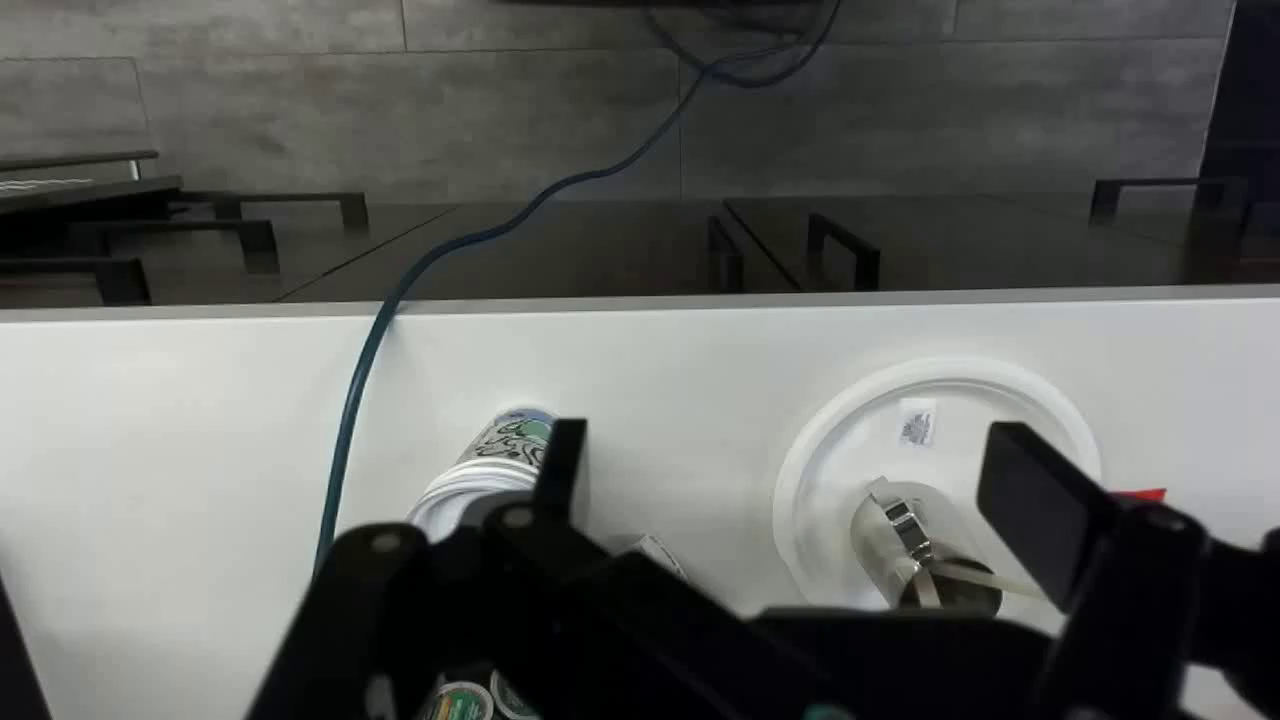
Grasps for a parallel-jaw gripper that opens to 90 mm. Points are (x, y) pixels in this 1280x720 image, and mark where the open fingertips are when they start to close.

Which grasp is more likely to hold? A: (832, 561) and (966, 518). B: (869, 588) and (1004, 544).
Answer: B

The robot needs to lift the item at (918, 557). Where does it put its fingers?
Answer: [[871, 600], [972, 521]]

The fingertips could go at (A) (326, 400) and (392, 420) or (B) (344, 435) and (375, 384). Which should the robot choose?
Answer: A

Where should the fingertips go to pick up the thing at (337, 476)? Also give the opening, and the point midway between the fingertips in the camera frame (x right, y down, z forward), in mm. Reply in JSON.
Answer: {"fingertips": [[336, 406], [381, 416]], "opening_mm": 29, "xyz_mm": [-188, 32, 485]}

